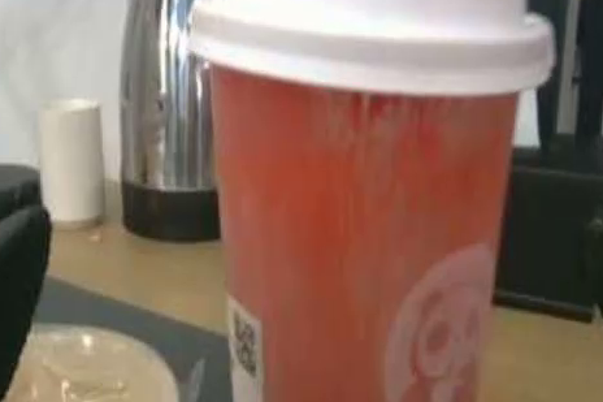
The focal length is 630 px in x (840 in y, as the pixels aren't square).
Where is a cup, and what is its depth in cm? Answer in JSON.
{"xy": [70, 125], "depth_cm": 66.6}
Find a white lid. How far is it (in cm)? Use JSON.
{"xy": [386, 21], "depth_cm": 12.9}
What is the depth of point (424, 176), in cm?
13.5
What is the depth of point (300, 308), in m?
0.147
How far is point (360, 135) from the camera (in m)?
0.131
